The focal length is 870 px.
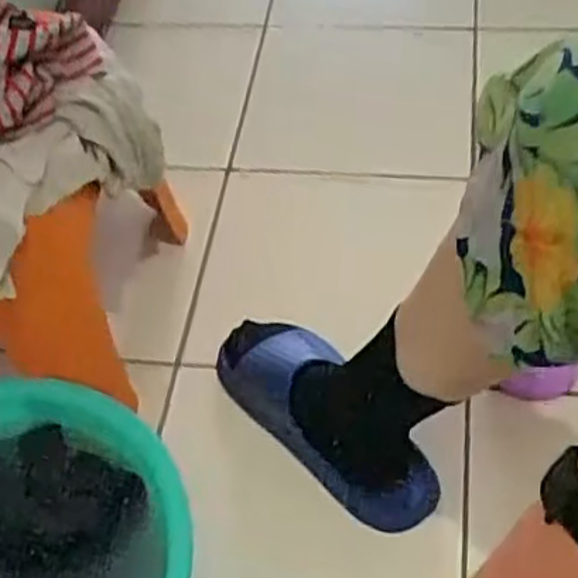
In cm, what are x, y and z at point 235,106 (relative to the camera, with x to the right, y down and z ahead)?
(-8.4, -28.3, 138.6)

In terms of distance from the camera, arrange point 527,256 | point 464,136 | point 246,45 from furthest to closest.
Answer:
point 464,136 > point 246,45 > point 527,256

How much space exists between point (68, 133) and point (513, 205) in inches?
15.08

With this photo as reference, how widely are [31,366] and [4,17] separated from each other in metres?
0.28

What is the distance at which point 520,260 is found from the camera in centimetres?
50.1

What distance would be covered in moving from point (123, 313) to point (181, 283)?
0.255 feet

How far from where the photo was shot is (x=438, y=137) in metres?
1.43

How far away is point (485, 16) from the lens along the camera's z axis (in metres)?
1.15

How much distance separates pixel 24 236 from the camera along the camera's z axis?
2.202ft

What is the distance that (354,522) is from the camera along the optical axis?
0.78 metres

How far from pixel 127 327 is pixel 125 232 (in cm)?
12.2

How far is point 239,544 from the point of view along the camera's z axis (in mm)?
730

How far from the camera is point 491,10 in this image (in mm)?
1144

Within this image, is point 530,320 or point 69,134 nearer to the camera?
point 530,320

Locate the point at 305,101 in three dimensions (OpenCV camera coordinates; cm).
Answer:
(2.6, -28.9, 136.9)

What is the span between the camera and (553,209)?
17.91 inches

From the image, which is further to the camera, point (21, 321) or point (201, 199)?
point (201, 199)

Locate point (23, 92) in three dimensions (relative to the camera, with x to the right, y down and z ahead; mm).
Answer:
(-206, -151, 684)

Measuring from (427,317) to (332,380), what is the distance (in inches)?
5.32

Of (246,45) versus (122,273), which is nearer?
(122,273)

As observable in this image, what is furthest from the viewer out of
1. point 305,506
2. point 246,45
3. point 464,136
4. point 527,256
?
point 464,136

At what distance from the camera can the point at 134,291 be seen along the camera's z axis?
1019 mm

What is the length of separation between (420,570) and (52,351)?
0.36 meters
